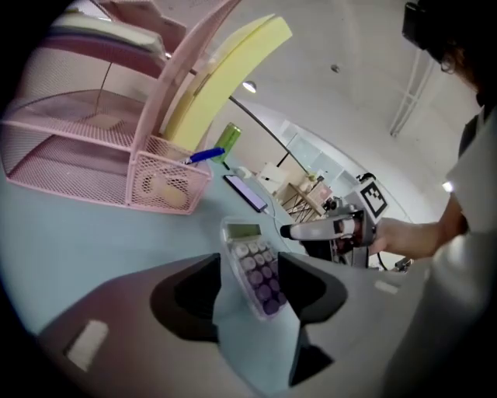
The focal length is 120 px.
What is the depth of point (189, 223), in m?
0.159
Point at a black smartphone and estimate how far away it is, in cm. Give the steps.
Location: (235, 181)
Endpoints: (228, 175), (263, 209)
Size in pixels = sqrt((263 - 228)**2 + (209 - 175)**2) = 49 px
Physical size ~ 15.4 cm
Distance = focal length * physical size / size in pixels = 120 * 15.4 / 49 = 37.7 cm
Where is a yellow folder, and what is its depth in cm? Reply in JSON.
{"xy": [187, 126], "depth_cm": 13.6}
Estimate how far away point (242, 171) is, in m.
0.440
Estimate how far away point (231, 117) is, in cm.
53.9
